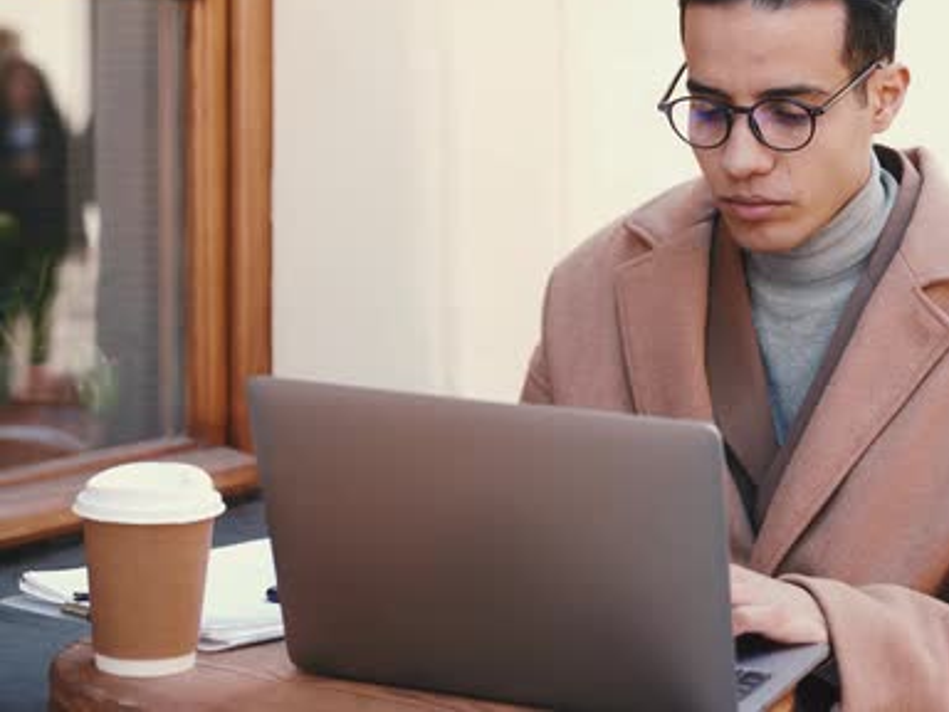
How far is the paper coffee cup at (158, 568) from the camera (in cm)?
166.4
